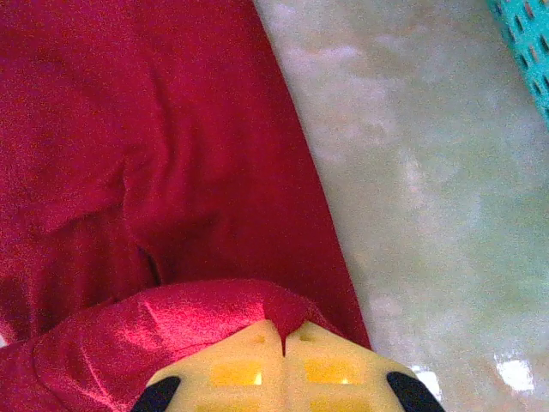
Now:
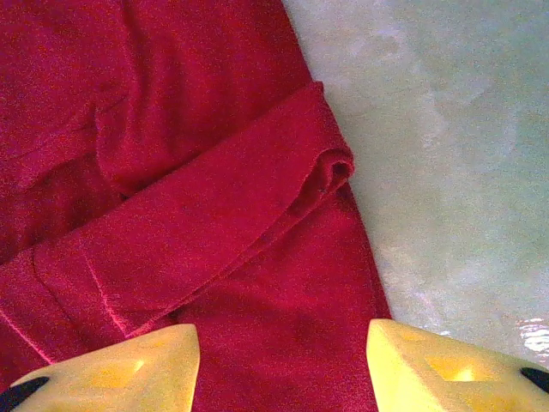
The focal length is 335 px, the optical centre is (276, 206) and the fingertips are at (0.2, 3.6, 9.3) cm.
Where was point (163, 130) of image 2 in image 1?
[184, 191]
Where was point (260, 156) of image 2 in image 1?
[268, 216]
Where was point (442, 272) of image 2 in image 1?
[422, 322]
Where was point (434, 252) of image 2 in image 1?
[415, 305]
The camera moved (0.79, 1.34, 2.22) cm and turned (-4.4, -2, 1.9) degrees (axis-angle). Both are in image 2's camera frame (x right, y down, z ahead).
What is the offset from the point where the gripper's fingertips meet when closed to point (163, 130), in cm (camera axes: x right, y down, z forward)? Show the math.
In image 1: (184, 191)
Lens distortion: small
Corrected for the turn = (184, 191) rotated by (4.4, 2, -1.9) degrees = (195, 168)
Disparity in y = 168 - 130 = 38 px
Pixels from centre = 168 - 206 = -38 px
Depth = (focal length * move down - pixels from centre * move ahead) / disparity = (335 * 1.34 - (-38) * 2.22) / 38 = (448.9 - (-84.36)) / 38 = 533.26 / 38 = 14.0 cm
Right of the camera = (x - centre x) * depth / focal length = (163 - 276) * 14.0 / 335 = -4.7 cm
Down from the camera = (y - centre y) * depth / focal length = (130 - 206) * 14.0 / 335 = -3.2 cm
Offset = (right, down, depth) - fingertips = (-4.7, -3.2, 14.0) - (0.2, 3.6, 9.3) = (-4.9, -6.8, 4.7) cm
Would the fingertips close on that exact spot? no
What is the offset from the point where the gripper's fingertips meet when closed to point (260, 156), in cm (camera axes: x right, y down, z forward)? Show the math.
In image 1: (268, 216)
Lens distortion: small
Corrected for the turn = (268, 216) rotated by (4.4, 2, -1.9) degrees = (280, 190)
Disparity in y = 190 - 156 = 34 px
Pixels from centre = 190 - 206 = -16 px
Depth = (focal length * move down - pixels from centre * move ahead) / disparity = (335 * 1.34 - (-16) * 2.22) / 34 = (448.9 - (-35.52)) / 34 = 484.42 / 34 = 14.2 cm
Right of the camera = (x - centre x) * depth / focal length = (260 - 276) * 14.2 / 335 = -0.7 cm
Down from the camera = (y - centre y) * depth / focal length = (156 - 206) * 14.2 / 335 = -2.1 cm
Offset = (right, down, depth) - fingertips = (-0.7, -2.1, 14.2) - (0.2, 3.6, 9.3) = (-0.9, -5.7, 4.9) cm
Would the fingertips close on that exact spot? no
